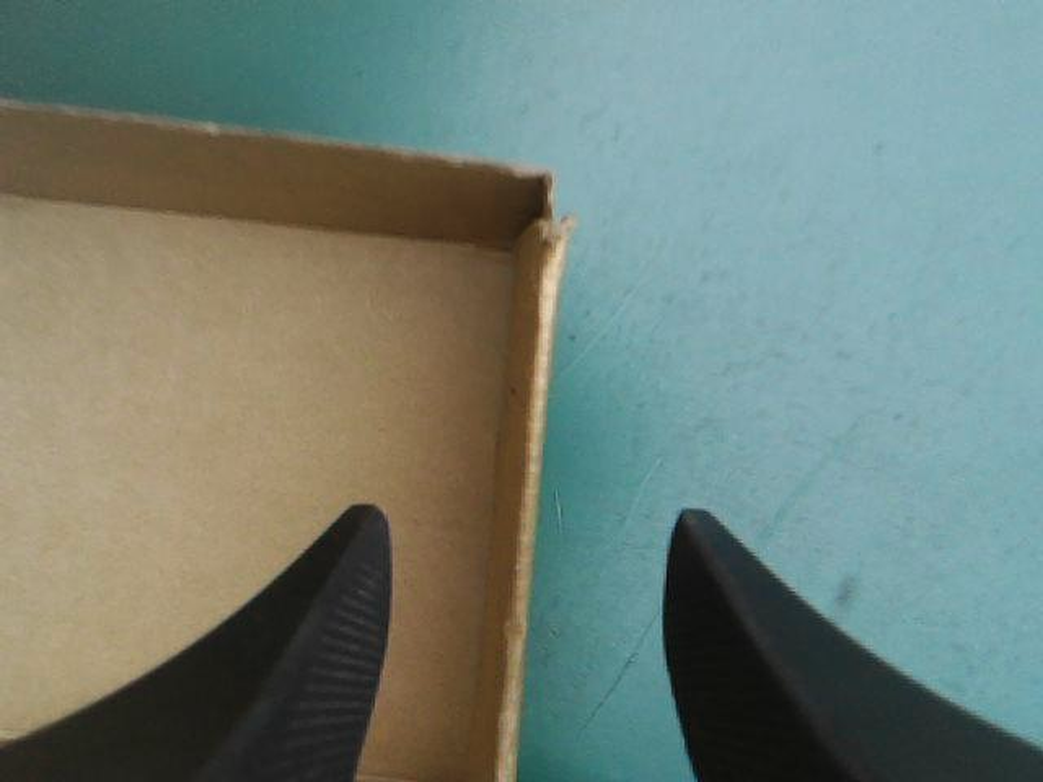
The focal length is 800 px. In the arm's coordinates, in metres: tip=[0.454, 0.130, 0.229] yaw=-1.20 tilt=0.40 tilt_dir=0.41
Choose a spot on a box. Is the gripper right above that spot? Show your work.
Box: pixel (266, 333)
Spot straight below the gripper: (529, 468)
Gap right in the picture: about -0.085 m
Gap up in the picture: about 0.042 m
Picture right, in the arm's axes = (cos(yaw), sin(yaw)) = (cos(-1.20), sin(-1.20)) = (0.362, -0.932)
Picture up, in the arm's axes = (-sin(yaw), cos(yaw)) = (0.932, 0.362)
Move = gap right * picture right + gap up * picture up = -0.085 * (0.362, -0.932) + 0.042 * (0.932, 0.362) = (0.008, 0.094) m
Goal = tip + move = (0.454, 0.130) + (0.008, 0.094) = (0.462, 0.224) m
Distance to move = sqrt(0.008^2 + 0.094^2) = 0.094 m
Lined up (within 0.02 m)? 0.094 >= 0.02, so no
